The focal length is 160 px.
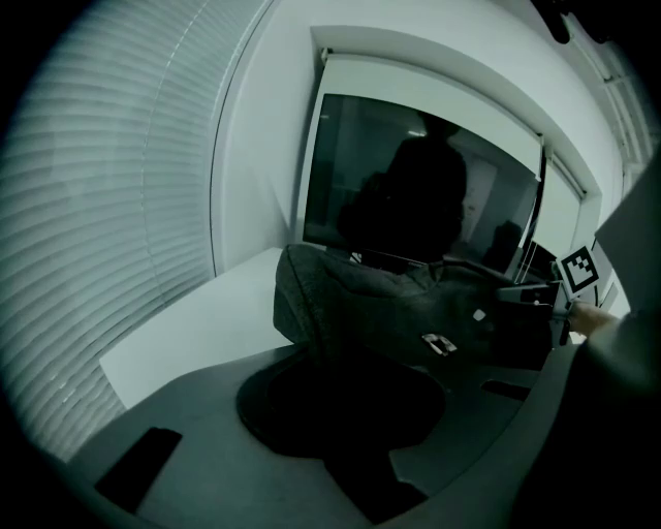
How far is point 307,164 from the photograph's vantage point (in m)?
0.573

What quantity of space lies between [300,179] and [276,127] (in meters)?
0.281

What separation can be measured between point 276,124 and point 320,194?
342 mm

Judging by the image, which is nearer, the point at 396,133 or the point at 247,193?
the point at 396,133

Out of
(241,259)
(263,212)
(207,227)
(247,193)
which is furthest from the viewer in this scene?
(263,212)

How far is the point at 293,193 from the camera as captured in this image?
0.666 meters

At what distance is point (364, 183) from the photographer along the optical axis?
0.316 m

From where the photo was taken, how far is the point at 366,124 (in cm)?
25.6

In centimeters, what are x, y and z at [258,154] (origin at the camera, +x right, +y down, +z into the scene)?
(-22.1, -32.9, 38.5)

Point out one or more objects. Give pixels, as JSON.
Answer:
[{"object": "grey fabric", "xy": [413, 310]}]

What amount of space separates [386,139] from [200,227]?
0.457m

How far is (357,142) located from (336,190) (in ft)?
0.379

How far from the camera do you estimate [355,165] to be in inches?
11.85

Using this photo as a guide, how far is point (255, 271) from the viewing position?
421 mm

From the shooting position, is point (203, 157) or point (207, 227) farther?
point (207, 227)

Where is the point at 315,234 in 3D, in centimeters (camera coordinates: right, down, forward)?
(-4.3, -7.7, 38.9)

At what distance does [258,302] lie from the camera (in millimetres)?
325

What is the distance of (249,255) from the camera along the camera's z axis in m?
0.487
